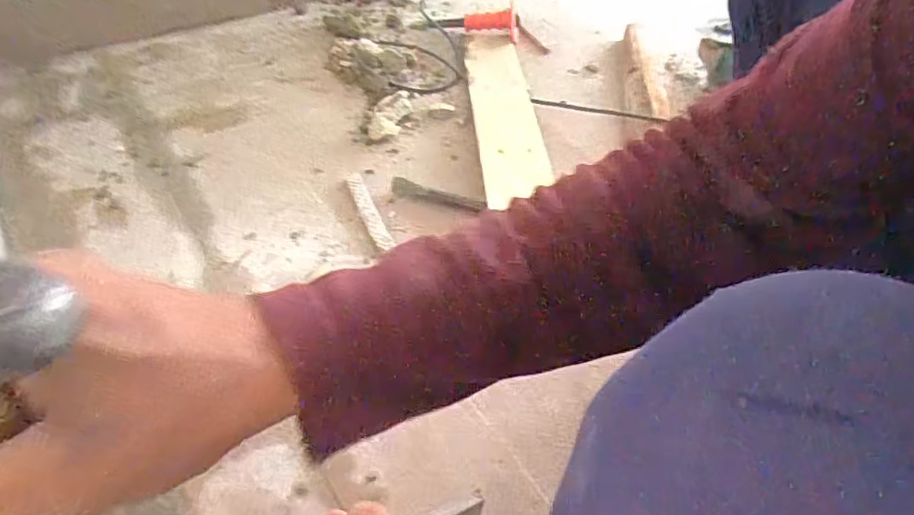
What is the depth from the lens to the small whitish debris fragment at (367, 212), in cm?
70.2
